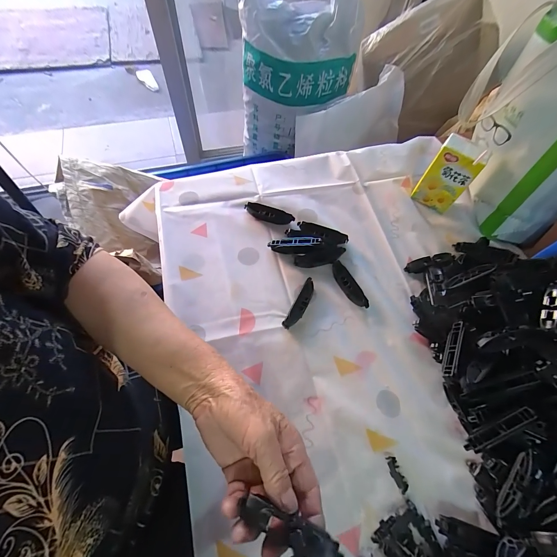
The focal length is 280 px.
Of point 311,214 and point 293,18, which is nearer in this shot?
point 311,214

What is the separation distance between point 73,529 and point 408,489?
1.053 feet

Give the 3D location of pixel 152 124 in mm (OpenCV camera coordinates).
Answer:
(-595, -729, 1347)

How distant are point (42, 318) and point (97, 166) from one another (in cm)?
62.8

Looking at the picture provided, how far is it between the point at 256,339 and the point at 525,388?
12.22 inches

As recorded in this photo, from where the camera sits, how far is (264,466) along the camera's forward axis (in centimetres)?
22.1

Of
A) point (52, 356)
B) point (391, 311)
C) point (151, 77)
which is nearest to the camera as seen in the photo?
point (52, 356)

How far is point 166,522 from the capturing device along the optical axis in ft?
1.34

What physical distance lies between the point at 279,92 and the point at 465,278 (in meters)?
0.74

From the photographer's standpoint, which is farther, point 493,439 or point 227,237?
point 227,237

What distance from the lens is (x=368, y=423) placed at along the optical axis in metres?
0.33

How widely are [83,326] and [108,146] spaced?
1.37 metres

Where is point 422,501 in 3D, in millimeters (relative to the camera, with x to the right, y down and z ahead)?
(154, 238, 305)

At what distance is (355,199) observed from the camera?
1.592 ft

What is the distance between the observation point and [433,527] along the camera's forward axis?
0.29m

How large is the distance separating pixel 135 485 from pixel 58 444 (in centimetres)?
11.4

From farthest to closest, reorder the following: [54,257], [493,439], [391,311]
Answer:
[391,311] > [493,439] > [54,257]

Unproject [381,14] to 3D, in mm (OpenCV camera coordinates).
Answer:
(368, -943, 1019)

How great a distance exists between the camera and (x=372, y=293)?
0.41 m

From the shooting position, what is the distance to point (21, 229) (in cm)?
24.1

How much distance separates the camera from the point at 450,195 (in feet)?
1.52

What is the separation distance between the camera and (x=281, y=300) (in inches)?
15.97
